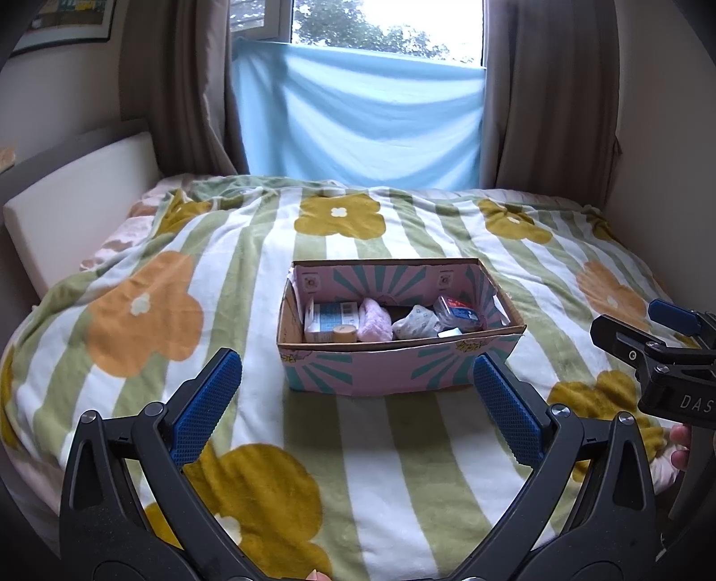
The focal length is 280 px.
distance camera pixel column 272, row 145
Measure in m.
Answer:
1.050
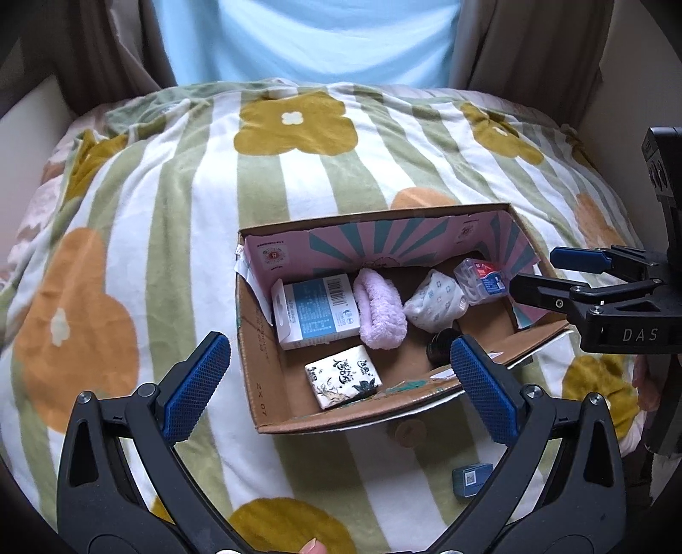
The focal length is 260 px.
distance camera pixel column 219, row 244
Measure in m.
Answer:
0.298
